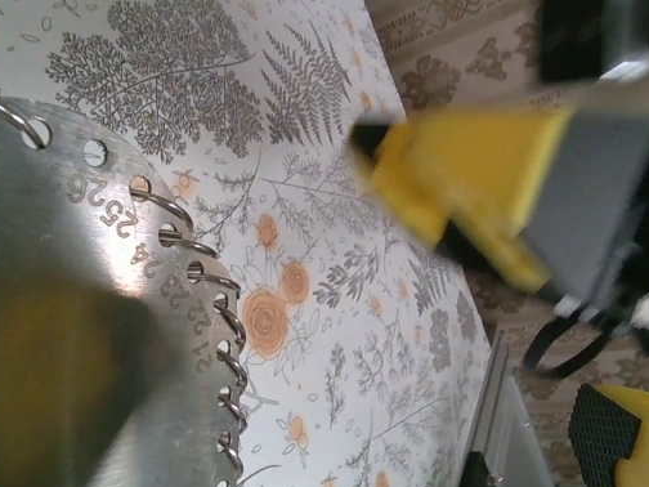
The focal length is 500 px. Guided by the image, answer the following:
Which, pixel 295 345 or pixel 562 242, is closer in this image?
pixel 562 242

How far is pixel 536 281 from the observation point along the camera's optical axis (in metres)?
0.151

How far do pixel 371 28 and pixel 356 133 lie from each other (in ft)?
1.285

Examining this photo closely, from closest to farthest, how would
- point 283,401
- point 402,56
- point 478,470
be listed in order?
1. point 283,401
2. point 478,470
3. point 402,56

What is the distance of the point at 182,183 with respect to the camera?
0.263 meters

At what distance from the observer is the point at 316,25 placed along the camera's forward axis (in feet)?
1.404

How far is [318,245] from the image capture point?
1.175 feet

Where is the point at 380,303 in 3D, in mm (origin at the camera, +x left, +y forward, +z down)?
(-46, 417, 49)

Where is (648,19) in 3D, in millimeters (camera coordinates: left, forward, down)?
(-114, 174, -79)

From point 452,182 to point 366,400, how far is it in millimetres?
264

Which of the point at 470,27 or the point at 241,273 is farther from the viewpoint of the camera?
the point at 470,27

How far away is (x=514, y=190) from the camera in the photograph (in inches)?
5.22

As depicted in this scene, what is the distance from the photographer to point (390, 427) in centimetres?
39.0

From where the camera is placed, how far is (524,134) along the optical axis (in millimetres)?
133

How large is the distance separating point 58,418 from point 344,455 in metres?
0.274

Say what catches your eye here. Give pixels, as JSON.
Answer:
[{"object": "keyring", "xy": [236, 326]}, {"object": "grey metal plate", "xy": [18, 305]}]

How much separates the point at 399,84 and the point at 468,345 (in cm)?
32.1

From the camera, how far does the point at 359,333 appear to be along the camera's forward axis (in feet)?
1.250
